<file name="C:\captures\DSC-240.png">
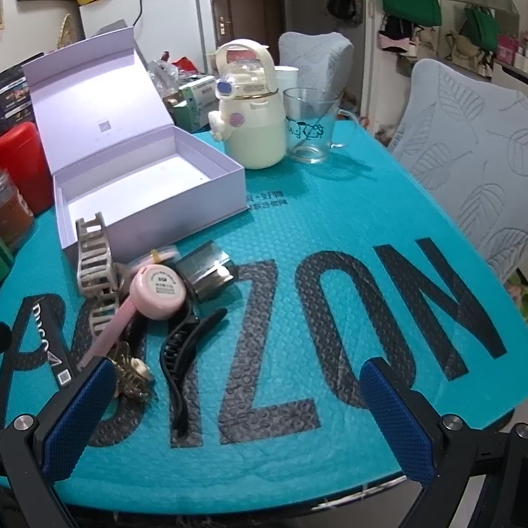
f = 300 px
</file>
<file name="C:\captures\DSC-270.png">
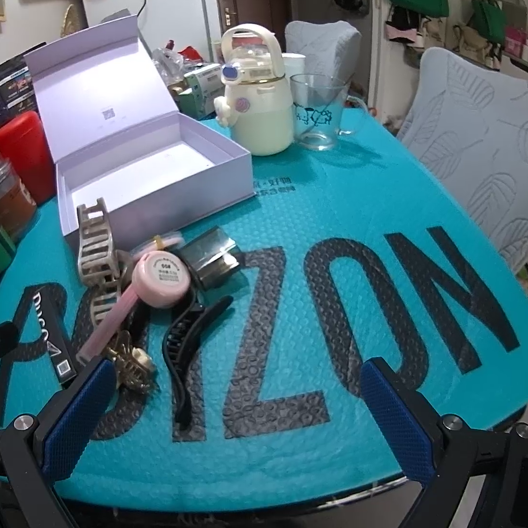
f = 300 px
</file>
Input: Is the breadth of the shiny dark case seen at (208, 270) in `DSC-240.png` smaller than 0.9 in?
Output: No.
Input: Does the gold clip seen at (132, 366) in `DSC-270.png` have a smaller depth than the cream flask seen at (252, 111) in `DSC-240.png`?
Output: Yes.
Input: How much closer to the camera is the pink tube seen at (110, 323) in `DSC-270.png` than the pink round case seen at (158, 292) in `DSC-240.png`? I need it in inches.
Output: 1.5 in.
